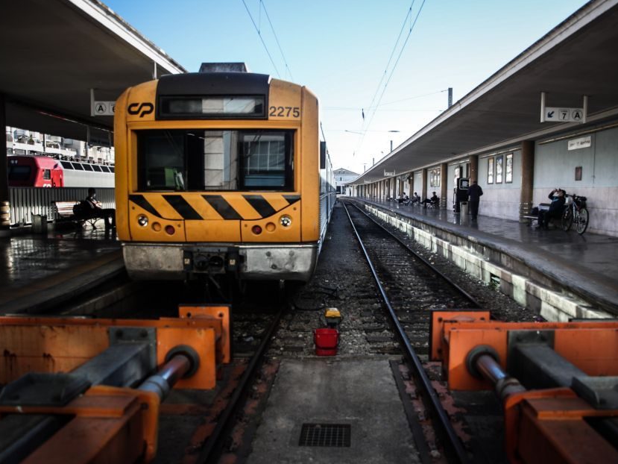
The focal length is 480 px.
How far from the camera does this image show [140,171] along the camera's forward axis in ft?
20.2

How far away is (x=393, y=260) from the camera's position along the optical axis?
1243 centimetres

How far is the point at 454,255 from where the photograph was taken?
12.4 metres

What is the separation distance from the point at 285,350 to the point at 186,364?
9.01ft

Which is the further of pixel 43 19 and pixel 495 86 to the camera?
pixel 495 86

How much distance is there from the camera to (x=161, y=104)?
597 centimetres

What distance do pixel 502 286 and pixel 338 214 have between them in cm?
2725

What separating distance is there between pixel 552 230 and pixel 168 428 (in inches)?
573

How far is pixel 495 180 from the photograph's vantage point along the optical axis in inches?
883

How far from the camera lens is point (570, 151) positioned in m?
15.1

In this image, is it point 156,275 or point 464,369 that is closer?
point 464,369

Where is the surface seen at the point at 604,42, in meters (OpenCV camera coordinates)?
(4.42, -2.83, 6.94)

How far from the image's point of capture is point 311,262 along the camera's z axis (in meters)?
6.08

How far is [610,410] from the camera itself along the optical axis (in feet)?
5.92

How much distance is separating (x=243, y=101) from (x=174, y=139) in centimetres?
99

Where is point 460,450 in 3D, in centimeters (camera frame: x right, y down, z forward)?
(97, 140, 300)

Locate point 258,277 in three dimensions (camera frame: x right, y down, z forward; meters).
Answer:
(-0.63, 0.57, 6.07)

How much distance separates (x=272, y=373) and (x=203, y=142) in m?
3.05

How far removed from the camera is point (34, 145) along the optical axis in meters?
55.3

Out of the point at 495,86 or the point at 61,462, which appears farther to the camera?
the point at 495,86

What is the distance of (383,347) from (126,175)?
3775 mm

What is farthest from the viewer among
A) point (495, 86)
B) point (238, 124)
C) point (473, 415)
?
point (495, 86)

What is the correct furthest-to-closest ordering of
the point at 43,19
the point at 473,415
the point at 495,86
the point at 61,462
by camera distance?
the point at 495,86
the point at 43,19
the point at 473,415
the point at 61,462
